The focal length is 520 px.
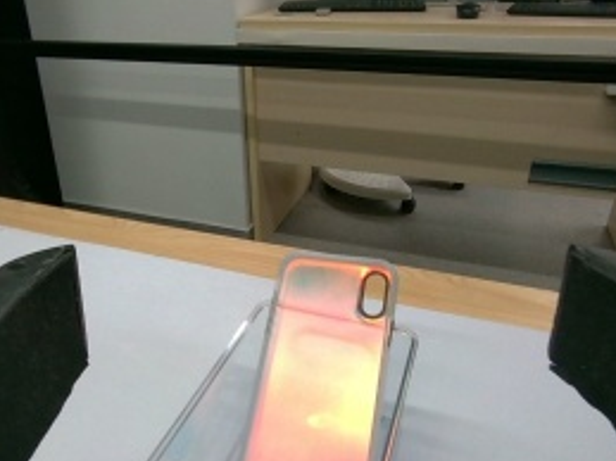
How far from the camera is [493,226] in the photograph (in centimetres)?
195.0

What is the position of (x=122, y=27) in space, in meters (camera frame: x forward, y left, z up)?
(1.530, 0.564, 0.618)

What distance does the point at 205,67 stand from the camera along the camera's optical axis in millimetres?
1532

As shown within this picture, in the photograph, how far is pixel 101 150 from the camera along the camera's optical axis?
5.883ft

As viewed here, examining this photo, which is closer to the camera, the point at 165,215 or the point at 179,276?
the point at 179,276

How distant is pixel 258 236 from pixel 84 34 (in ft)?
2.806

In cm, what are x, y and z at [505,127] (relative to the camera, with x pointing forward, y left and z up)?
(136.7, -50.6, 26.7)

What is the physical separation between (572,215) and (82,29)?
73.72 inches

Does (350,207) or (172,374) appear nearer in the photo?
(172,374)

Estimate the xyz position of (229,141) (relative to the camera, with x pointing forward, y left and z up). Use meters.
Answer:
(1.620, 0.250, 0.281)

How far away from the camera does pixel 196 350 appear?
39.4 centimetres

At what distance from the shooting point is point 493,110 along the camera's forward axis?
4.457 feet

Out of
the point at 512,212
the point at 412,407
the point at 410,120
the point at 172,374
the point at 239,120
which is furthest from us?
the point at 512,212

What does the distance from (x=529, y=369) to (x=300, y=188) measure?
1.789 m

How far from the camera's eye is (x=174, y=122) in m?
1.649

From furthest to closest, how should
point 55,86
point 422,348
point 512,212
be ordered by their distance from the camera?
point 512,212, point 55,86, point 422,348

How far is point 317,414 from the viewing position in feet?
0.896

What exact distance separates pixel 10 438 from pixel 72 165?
2001mm

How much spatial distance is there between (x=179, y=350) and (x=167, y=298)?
0.074 metres

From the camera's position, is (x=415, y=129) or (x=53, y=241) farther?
(x=415, y=129)

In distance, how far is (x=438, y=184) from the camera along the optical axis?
228.8cm

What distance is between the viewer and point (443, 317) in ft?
1.423

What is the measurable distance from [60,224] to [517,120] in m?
1.140
